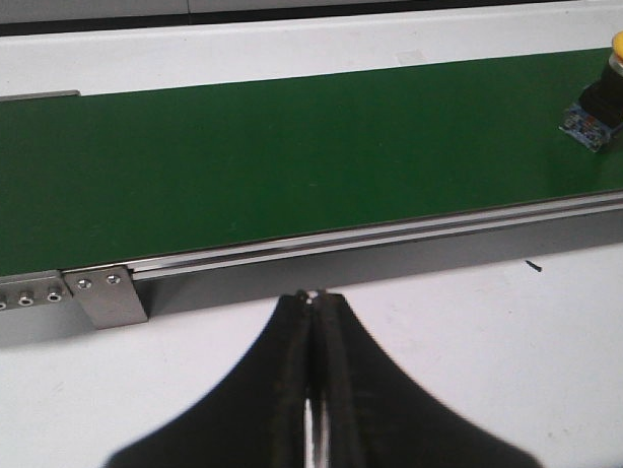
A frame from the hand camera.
Question: Is the surface at (558, 449) less than 20 inches away from where the picture was taken?
Answer: yes

Question: Tell me the distance from the camera to the surface at (458, 370). Use inches. No need to be exact. Write numbers in words.
Answer: thirteen inches

Question: What's the depth of the surface at (224, 299) in this frame (inches)? No need to be exact. Write numbers in words.
Answer: fourteen inches

Question: In three-dimensional space, how far apart are the surface at (557, 307) and the surface at (362, 94) (inches)? No need to be exact. Write numbers in words.
Answer: eight inches

Question: What depth would a depth sensor at the camera report for the surface at (445, 166) (inches)? No need to be exact. Write numbers in words.
Answer: thirteen inches

Question: What distance is the surface at (360, 157) from the camera at (inches)? No need to be exact. Write numbers in words.
Answer: thirteen inches

Question: Estimate the camera's range to the surface at (362, 94). Use inches. No need to be exact. Write numbers in words.
Answer: fifteen inches

